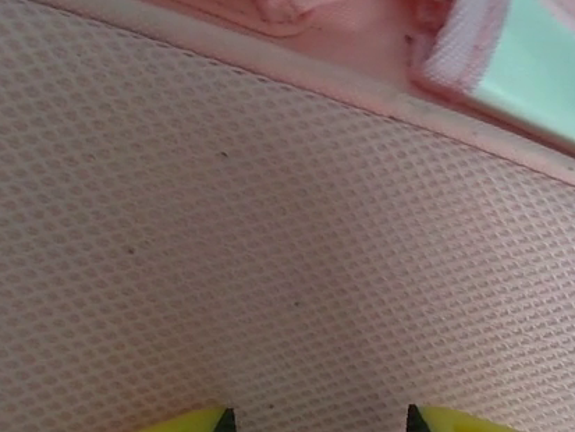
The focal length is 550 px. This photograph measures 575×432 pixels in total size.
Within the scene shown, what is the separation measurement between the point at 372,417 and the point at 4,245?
6.7 centimetres

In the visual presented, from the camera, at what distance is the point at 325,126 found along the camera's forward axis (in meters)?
0.098

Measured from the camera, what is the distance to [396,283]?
10.1 cm

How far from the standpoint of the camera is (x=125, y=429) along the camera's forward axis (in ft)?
0.295

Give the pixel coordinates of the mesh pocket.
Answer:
(216, 205)

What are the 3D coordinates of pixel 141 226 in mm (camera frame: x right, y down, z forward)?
(-24, 2, 92)

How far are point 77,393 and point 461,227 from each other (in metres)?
0.074

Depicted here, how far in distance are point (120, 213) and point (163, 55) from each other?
0.027m

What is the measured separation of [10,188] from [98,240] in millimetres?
15

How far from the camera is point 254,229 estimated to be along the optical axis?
9.6cm

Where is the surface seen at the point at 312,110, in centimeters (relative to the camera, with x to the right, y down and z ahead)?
(0.5, -1.9, 9.8)

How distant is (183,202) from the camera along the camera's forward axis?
0.093 meters

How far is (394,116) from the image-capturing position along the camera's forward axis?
0.101 m

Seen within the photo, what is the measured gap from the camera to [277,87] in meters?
0.096

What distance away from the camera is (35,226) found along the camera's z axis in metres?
0.087
